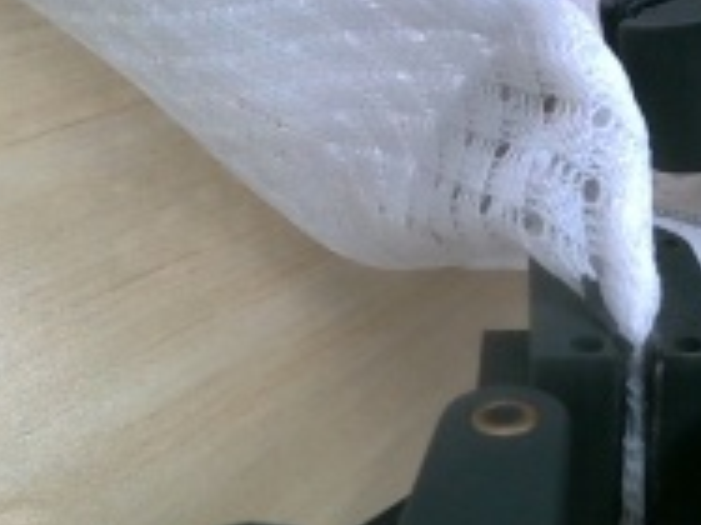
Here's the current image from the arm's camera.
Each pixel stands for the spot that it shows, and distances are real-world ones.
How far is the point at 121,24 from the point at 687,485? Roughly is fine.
Around 11 cm, point to point.

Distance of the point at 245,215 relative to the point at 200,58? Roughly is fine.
Around 3 cm, point to point.

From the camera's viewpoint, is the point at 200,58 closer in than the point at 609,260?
no

